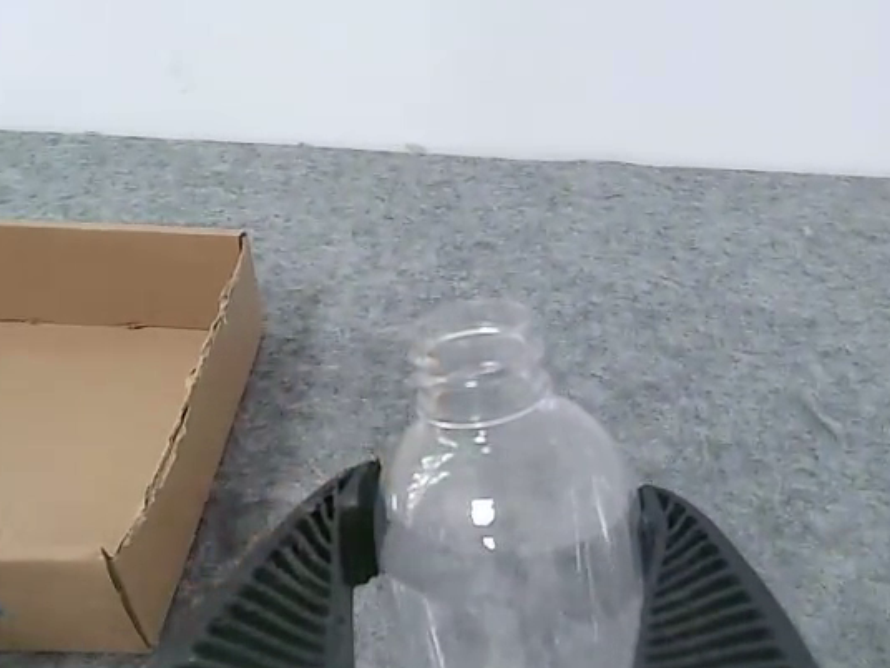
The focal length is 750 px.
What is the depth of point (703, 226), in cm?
42.6
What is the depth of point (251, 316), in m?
0.313
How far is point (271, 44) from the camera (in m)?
0.424
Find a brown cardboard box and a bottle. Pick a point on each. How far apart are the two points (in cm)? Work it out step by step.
Brown cardboard box: pixel (117, 333), depth: about 32.7 cm
Bottle: pixel (512, 545), depth: about 11.7 cm
Difference across the image: about 17.8 cm
Depth difference = 32.7 - 11.7 = 21.0 cm
Total distance = sqrt(difference across the image^2 + depth difference^2) = sqrt(17.8^2 + 21.0^2) = 27.5 cm
